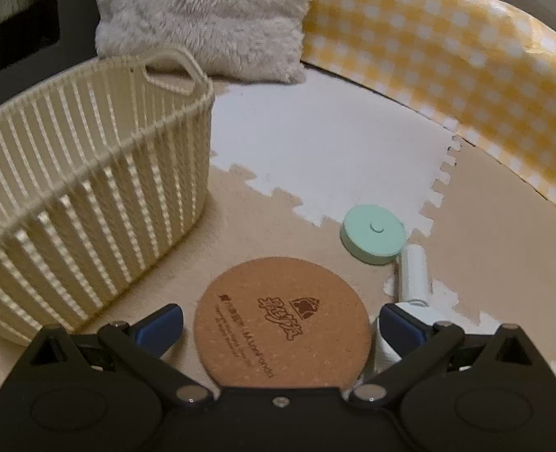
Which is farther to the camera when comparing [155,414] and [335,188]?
[335,188]

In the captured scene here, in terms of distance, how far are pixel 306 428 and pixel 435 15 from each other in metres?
0.429

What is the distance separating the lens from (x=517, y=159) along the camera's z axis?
0.333 meters

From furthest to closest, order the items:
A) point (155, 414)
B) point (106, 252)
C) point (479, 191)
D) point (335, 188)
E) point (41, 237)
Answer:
point (479, 191)
point (335, 188)
point (106, 252)
point (41, 237)
point (155, 414)

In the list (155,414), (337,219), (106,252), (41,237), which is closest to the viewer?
(155,414)

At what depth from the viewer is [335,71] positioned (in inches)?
17.07

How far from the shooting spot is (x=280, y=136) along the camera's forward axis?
1.001 ft

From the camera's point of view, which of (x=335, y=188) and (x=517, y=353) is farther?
(x=335, y=188)

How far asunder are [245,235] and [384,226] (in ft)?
0.338

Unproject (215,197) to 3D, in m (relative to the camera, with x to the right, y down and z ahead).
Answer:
(-0.050, -0.023, 0.239)

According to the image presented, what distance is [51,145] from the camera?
19.0cm

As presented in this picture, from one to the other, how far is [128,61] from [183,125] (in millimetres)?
109

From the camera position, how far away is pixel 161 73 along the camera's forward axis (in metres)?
0.390

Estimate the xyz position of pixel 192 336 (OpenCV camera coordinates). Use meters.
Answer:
(-0.048, 0.062, 0.159)

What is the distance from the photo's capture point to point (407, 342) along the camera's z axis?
3.95 inches

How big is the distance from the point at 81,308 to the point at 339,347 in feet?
0.453

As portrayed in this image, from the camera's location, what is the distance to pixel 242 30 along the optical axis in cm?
32.6

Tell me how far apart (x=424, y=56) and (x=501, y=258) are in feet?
0.916

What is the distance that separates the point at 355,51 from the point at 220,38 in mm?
204

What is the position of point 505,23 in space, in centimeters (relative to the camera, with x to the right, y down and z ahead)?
(27.0, -24.5, 22.4)

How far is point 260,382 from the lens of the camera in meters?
0.119

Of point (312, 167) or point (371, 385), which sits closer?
point (371, 385)

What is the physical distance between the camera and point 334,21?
37.6 centimetres
